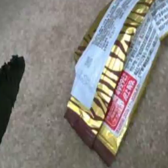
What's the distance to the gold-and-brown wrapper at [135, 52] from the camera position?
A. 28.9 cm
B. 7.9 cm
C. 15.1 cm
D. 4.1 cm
C
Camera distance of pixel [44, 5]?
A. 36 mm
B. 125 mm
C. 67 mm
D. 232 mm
D
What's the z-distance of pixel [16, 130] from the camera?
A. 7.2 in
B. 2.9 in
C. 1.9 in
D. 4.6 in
A
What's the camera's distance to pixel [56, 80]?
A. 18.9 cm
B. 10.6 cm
A
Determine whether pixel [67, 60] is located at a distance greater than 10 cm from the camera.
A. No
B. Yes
B
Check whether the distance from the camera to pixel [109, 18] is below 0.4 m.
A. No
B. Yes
B
